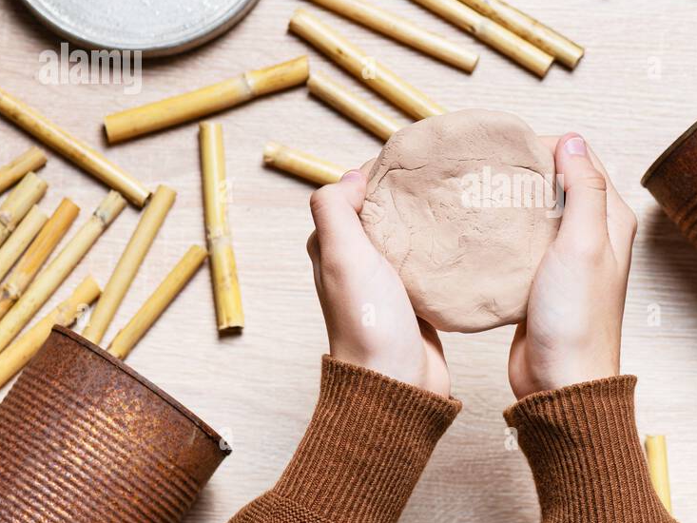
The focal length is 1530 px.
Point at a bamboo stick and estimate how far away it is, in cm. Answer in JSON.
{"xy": [203, 101], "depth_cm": 75.7}
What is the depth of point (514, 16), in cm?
77.0
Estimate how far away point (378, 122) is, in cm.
76.0
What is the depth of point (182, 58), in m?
0.770
